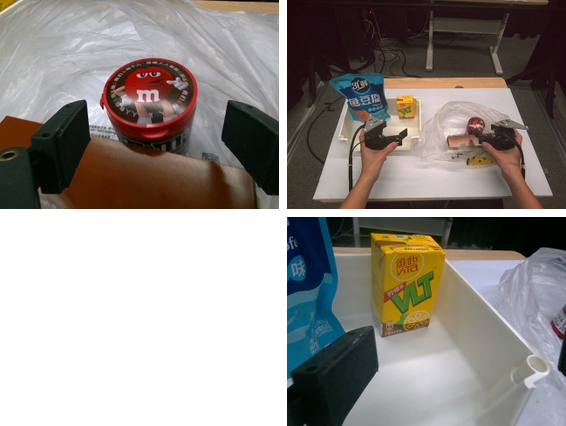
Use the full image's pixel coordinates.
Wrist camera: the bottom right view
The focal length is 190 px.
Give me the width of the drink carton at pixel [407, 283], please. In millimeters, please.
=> 71 mm.
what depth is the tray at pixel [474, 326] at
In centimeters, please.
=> 21.1 cm.
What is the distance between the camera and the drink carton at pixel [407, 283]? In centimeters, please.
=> 19.3 cm.
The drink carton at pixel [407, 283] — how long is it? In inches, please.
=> 4.3 in.
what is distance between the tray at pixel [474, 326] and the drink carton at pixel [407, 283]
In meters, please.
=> 0.085 m.
